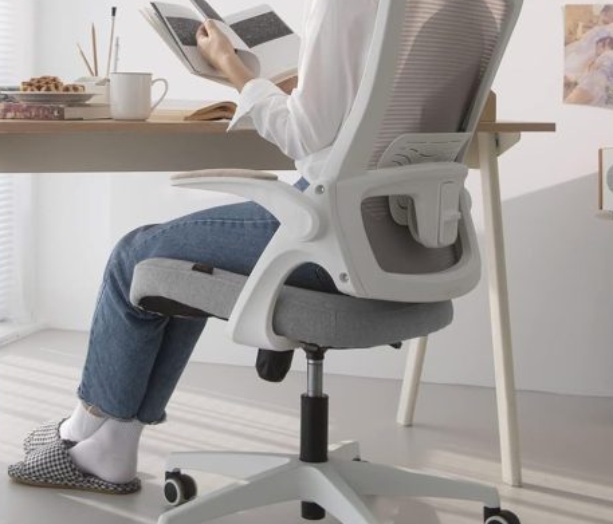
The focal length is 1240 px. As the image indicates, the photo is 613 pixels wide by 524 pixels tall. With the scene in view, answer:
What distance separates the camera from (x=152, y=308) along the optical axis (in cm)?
214

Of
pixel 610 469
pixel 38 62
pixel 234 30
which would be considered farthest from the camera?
pixel 38 62

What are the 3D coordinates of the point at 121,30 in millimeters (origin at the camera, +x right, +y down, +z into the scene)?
(-583, -731, 3860)

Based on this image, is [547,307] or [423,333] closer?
[423,333]

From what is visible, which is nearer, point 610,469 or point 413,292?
point 413,292

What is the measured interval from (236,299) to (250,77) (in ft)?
1.43

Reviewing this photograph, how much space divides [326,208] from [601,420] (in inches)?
64.7

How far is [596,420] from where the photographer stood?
3.27 meters

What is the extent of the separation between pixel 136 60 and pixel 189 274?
1.94 m

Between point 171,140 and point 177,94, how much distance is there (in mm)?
1323

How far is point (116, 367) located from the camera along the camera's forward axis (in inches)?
92.7

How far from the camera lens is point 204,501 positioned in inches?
85.0

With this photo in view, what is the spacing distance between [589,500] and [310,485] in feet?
2.31

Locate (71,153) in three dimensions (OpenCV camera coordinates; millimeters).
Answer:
(-447, -207, 2340)

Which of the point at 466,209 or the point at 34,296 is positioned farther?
the point at 34,296

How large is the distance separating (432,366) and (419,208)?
1748mm

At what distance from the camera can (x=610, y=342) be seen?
3.56 meters

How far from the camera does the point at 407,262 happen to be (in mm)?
2026

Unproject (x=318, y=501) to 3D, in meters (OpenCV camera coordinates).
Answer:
(0.02, 0.43, 2.22)

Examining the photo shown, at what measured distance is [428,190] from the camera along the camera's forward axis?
1.99 m

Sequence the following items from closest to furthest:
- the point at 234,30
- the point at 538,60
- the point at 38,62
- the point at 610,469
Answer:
the point at 234,30, the point at 610,469, the point at 538,60, the point at 38,62

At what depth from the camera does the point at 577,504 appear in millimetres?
2581

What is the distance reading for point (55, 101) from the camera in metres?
2.23
